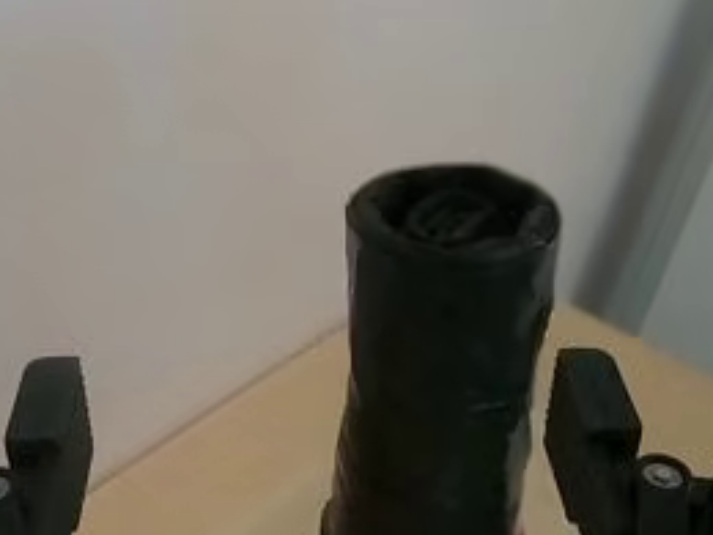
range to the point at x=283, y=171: 468 millimeters
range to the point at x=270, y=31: 414 millimeters
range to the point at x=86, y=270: 378 millimeters
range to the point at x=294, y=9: 422 millimeters
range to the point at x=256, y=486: 544 millimeters
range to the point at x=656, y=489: 152 millimeters
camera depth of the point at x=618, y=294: 970 millimeters
